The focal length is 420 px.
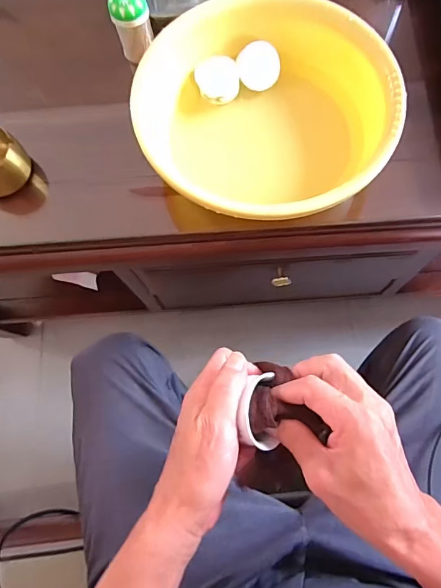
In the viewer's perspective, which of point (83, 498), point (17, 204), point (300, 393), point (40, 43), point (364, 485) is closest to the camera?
point (364, 485)

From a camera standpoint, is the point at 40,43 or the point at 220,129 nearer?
the point at 220,129

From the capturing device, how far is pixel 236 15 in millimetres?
498

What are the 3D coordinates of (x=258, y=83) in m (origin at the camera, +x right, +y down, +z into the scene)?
(0.049, -0.269, 0.530)

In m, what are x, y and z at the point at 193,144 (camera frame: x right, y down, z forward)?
(-0.034, -0.192, 0.540)

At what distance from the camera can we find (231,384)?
316mm

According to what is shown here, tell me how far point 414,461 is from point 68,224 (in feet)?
2.23

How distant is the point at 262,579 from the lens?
0.44m

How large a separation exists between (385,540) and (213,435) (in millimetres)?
134

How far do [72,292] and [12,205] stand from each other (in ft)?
1.03

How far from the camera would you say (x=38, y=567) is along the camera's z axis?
674 millimetres

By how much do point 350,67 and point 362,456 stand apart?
17.66 inches

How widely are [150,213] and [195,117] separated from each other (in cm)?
35.5

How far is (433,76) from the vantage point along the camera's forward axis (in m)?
0.57

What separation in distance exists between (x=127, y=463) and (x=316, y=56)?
0.55 metres

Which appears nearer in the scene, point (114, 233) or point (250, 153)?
point (250, 153)

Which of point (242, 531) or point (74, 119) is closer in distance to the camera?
point (242, 531)

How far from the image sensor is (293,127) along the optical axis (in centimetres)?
53.8

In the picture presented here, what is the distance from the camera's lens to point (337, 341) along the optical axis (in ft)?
3.35

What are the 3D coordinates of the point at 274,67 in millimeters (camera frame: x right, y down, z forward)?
(69, -286, 522)

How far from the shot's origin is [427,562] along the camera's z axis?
0.910 ft

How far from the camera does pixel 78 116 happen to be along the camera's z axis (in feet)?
2.51

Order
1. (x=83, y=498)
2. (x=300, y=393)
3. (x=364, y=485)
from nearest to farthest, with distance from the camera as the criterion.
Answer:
(x=364, y=485) < (x=300, y=393) < (x=83, y=498)
